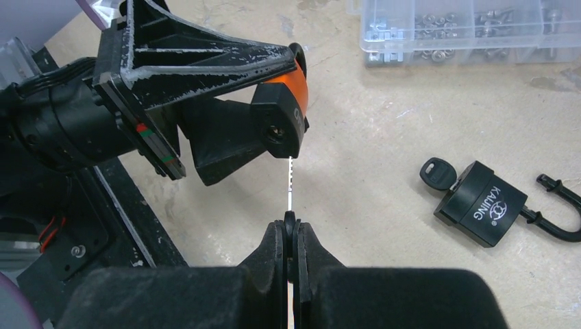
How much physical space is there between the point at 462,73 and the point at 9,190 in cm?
38.2

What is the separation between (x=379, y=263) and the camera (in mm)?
262

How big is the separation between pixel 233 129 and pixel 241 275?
171 mm

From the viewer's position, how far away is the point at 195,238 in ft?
1.004

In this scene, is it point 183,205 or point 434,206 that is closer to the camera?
point 434,206

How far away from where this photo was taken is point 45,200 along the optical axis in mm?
315

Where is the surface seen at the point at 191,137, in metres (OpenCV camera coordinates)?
(-0.071, -0.021, 0.201)

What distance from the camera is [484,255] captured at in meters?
0.246

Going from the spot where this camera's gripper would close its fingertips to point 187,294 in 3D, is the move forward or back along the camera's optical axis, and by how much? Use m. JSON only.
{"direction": "back", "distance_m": 0.116}

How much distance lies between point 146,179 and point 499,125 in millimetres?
370

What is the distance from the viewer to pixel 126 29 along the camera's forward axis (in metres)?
0.159

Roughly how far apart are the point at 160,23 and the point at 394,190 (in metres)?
0.227

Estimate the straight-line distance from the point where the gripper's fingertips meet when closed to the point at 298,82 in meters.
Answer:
0.075

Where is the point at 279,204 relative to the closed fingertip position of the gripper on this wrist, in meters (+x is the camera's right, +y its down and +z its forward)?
(-0.015, 0.010, 0.149)

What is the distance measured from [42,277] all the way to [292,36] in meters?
0.389

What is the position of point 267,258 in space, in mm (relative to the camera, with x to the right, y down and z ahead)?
(-8, 27, 88)

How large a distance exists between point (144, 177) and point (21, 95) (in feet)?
0.587

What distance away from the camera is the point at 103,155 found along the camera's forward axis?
0.186 m

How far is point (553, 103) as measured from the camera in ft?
0.881

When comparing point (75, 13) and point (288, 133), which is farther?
point (75, 13)

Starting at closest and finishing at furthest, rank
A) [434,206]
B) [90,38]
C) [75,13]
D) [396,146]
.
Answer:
[434,206]
[396,146]
[90,38]
[75,13]

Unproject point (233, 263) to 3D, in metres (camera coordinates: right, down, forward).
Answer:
(-0.061, 0.093, 0.289)

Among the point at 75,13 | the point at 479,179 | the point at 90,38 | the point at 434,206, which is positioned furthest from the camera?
the point at 75,13

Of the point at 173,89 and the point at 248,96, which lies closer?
the point at 173,89

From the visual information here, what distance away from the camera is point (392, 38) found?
0.273 metres

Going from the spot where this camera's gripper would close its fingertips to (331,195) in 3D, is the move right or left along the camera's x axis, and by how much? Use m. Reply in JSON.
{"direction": "right", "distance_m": 0.037}

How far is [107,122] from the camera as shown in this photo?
0.172 m
